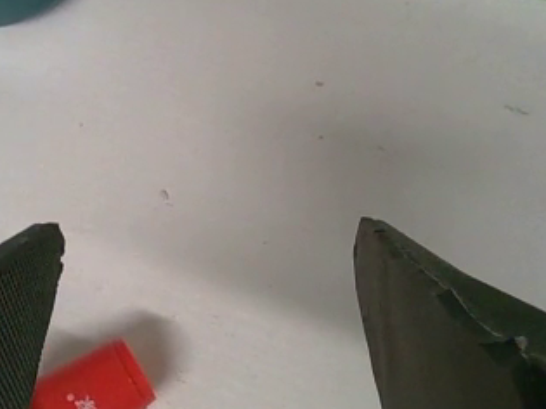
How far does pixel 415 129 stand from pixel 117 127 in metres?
0.11

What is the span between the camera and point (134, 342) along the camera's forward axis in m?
0.24

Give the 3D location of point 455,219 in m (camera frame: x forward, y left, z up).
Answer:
(0.251, -0.064, -0.005)

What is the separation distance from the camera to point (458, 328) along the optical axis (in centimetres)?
9.1

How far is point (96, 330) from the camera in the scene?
0.789 ft

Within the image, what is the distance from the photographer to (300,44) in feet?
0.88

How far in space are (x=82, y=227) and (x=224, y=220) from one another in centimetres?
5.3

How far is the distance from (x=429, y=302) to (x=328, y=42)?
0.18 metres

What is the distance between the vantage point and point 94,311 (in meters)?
0.24

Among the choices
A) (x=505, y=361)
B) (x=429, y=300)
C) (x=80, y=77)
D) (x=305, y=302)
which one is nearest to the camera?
(x=505, y=361)

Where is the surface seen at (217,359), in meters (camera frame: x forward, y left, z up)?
(0.238, 0.020, -0.053)

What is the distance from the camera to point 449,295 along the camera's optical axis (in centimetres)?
10.2

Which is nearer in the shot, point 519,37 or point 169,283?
point 169,283

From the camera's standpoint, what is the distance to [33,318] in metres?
0.13

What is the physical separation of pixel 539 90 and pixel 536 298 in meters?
0.08

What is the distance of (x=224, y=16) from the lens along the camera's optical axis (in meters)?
0.27

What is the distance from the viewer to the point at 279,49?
0.27 meters

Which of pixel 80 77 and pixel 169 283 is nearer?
pixel 169 283

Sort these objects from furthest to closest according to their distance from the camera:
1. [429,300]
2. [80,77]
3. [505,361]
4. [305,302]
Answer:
1. [80,77]
2. [305,302]
3. [429,300]
4. [505,361]

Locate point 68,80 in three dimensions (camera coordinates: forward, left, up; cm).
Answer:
(26.5, 8.2, 5.0)

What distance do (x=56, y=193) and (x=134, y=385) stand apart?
0.268ft

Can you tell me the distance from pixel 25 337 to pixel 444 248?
0.16 metres

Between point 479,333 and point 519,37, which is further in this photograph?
point 519,37
